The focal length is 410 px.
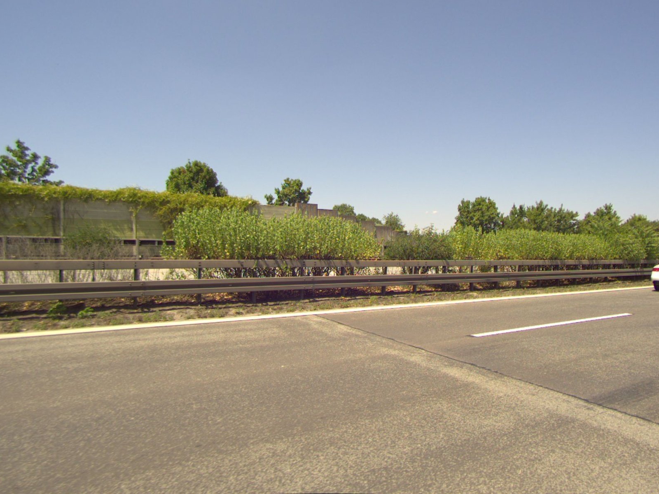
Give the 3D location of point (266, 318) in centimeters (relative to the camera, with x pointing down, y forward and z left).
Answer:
(145, 860, 134)

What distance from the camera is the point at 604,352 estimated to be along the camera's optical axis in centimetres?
602

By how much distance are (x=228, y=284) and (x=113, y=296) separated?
2.36 metres

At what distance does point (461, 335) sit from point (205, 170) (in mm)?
29090

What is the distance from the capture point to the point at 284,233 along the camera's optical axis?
34.6 ft

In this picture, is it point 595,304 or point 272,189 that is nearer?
point 595,304

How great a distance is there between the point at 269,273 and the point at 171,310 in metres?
2.74

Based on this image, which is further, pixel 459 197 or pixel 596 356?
pixel 459 197

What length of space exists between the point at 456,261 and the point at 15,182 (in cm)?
2540

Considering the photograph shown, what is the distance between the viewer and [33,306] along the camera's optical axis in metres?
7.89

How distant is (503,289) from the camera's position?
14.5 meters

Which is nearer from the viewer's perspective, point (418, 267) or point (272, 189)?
point (418, 267)

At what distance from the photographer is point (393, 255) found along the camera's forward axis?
13.7 meters

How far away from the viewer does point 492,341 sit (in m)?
6.63

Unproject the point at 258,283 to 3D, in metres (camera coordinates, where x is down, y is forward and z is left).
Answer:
(0.85, 9.76, 1.71)

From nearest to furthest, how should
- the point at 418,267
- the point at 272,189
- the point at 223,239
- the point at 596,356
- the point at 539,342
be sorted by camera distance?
the point at 596,356 < the point at 539,342 < the point at 223,239 < the point at 418,267 < the point at 272,189

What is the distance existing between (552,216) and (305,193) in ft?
113

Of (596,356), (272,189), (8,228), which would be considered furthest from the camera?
(272,189)

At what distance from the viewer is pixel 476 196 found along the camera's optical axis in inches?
1999

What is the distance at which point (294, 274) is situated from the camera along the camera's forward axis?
11.3m

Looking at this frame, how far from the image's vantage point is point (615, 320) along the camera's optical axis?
882 centimetres

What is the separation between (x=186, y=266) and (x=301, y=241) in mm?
3020

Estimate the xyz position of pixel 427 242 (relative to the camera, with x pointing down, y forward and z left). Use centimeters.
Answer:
(-15, 1356, -328)
